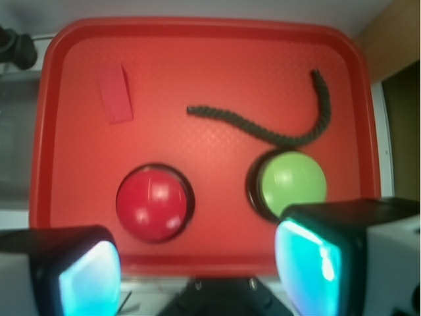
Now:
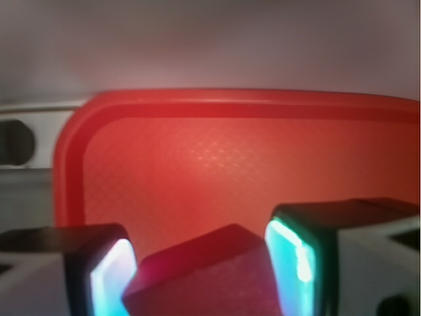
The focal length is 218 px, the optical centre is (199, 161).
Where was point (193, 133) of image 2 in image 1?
[141, 43]
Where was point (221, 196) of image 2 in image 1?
[156, 82]
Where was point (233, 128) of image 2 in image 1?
[167, 40]
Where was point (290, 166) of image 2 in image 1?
[205, 65]
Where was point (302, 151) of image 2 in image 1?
[214, 56]
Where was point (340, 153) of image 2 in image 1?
[243, 59]
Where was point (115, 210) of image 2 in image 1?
[85, 88]
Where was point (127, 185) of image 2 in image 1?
[95, 73]
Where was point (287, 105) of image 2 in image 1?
[202, 25]
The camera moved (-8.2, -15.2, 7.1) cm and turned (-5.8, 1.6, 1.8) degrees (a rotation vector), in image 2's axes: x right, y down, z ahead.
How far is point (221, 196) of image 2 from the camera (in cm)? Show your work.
Same point in image 1: (156, 82)
Lens distortion: small
With the camera's turn undone = (156, 82) rotated by (5.8, -1.6, -1.8) degrees = (145, 57)
Parallax in y = 57 - 196 = -139 px
Pixels from centre = 57 - 161 = -104 px
Depth = (focal length × move down - pixels from centre × move ahead) / parallax = (218 × (-15.2) - (-104) × 7.1) / (-139) = (-3313.6 - (-738.4)) / (-139) = -2575.2 / (-139) = 18.5 cm
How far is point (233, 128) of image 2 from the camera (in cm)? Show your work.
Same point in image 1: (167, 40)
Lens distortion: small
With the camera's turn undone = (167, 40) rotated by (5.8, -1.6, -1.8) degrees = (154, 10)
Parallax in y = 10 - 128 = -118 px
Pixels from centre = 10 - 161 = -151 px
Depth = (focal length × move down - pixels from centre × move ahead) / parallax = (218 × (-15.2) - (-151) × 7.1) / (-118) = (-3313.6 - (-1072.1)) / (-118) = -2241.5 / (-118) = 19.0 cm
